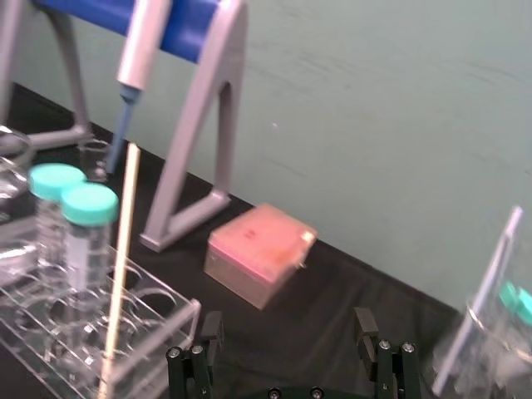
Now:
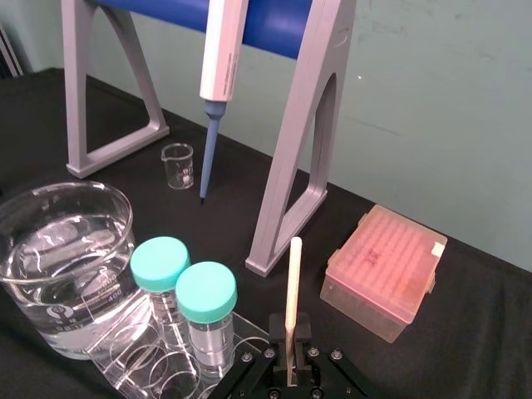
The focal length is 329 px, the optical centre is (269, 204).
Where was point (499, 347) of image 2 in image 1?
[351, 319]
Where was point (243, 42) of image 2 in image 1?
[161, 48]
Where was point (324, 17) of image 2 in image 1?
[218, 34]
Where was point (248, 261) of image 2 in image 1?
[141, 235]
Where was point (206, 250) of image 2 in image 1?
hidden
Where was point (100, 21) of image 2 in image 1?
[44, 48]
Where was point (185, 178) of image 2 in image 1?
[99, 170]
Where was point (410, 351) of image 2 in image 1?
[276, 316]
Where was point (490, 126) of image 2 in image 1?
[372, 173]
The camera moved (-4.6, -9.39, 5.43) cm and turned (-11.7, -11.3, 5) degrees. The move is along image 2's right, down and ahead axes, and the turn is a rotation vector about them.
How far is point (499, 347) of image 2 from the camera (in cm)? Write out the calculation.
Same point in image 1: (351, 319)
Lens distortion: small
Corrected for the turn = (351, 319) rotated by (11.7, 11.3, -5) degrees = (426, 243)
Disparity in y = 243 - 347 = -104 px
Pixels from centre = 243 - 204 = 39 px
Depth = (focal length * move down - pixels from centre * move ahead) / disparity = (329 * (-9.39) - 39 * 5.43) / (-104) = (-3089.31 - 211.77) / (-104) = -3301.08 / (-104) = 31.7 cm
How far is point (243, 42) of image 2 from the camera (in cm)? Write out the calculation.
Same point in image 1: (161, 48)
Lens distortion: small
Corrected for the turn = (161, 48) rotated by (11.7, 11.3, -5) degrees = (204, -25)
Disparity in y = -25 - 42 = -67 px
Pixels from centre = -25 - 204 = -229 px
Depth = (focal length * move down - pixels from centre * move ahead) / disparity = (329 * (-9.39) - (-229) * 5.43) / (-67) = (-3089.31 - (-1243.47)) / (-67) = -1845.84 / (-67) = 27.5 cm
